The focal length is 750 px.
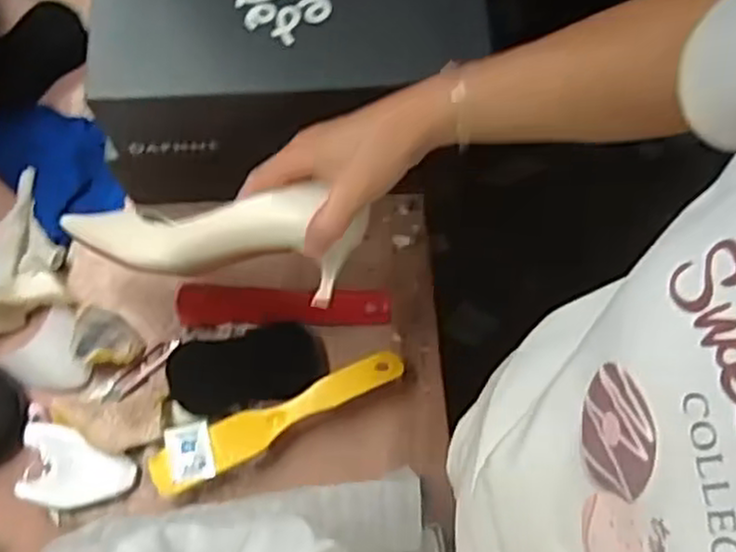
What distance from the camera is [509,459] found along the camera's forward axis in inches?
15.35

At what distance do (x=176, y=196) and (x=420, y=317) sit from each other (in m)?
0.25

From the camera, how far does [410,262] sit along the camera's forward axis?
70.9 centimetres

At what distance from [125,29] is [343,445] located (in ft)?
1.23

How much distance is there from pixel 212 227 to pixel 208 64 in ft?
0.39

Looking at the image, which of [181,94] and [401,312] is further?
[401,312]

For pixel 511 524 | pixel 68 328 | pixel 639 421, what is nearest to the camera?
pixel 639 421

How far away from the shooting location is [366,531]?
52.7 centimetres

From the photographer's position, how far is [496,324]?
136.0 centimetres

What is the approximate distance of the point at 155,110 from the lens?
0.55 meters

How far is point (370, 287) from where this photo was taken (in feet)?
2.25

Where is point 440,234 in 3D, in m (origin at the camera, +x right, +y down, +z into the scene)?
(0.125, -0.074, 1.414)

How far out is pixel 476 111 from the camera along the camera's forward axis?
1.566 ft

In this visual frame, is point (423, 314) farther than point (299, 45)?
Yes

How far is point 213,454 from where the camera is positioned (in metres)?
0.59

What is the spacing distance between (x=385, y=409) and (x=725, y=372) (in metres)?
0.40

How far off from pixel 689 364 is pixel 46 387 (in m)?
0.54

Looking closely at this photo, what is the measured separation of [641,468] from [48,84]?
0.67m

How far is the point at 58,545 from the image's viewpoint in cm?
51.9

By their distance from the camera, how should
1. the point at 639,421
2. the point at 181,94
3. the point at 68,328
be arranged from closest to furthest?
the point at 639,421 < the point at 181,94 < the point at 68,328

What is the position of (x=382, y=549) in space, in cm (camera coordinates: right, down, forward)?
(0.8, 20.1, 54.1)

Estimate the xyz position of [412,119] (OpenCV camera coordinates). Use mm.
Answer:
(25, -97, 481)
